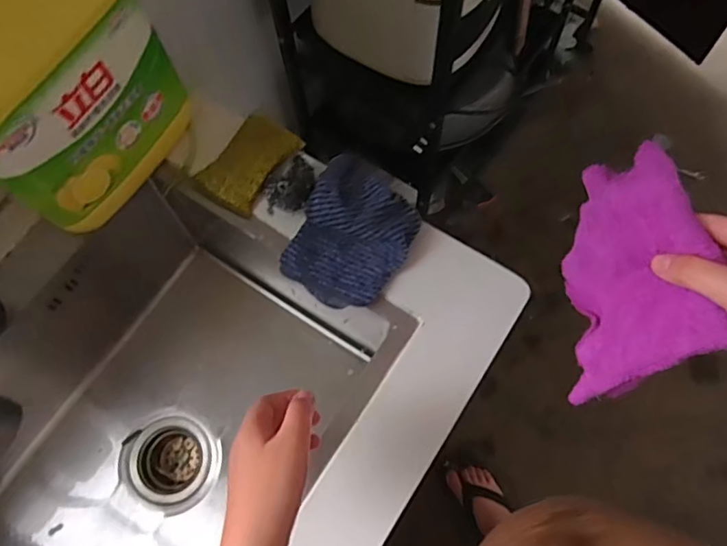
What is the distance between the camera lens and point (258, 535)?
343 mm

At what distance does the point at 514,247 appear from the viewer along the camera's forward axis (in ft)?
4.619

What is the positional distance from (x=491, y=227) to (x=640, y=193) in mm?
1033

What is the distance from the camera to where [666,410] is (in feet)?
3.977

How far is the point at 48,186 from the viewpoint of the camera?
533 mm

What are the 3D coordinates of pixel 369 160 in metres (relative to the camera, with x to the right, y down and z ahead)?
(0.011, -0.219, 1.071)

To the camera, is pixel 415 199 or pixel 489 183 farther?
pixel 489 183

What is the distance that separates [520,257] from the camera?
4.614 feet

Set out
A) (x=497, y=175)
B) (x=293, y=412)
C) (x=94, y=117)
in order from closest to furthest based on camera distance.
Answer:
(x=293, y=412) < (x=94, y=117) < (x=497, y=175)

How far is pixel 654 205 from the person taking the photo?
1.262ft

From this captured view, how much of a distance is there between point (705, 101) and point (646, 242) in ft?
4.574

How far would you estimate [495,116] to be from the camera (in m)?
0.962

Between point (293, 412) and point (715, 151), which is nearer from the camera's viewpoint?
point (293, 412)

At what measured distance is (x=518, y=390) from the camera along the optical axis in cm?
123.3

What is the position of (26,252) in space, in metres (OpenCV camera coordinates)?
(-0.391, -0.024, 0.639)

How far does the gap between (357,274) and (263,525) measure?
11.58 inches

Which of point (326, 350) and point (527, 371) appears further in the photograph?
point (527, 371)

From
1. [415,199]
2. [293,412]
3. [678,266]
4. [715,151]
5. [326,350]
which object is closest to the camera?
[678,266]

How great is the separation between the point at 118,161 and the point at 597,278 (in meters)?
0.484

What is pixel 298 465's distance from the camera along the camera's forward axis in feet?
1.236

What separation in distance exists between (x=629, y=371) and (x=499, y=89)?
0.656 m

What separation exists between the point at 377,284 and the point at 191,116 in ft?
1.028

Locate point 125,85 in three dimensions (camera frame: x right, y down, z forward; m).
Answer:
(-0.233, -0.183, 0.538)
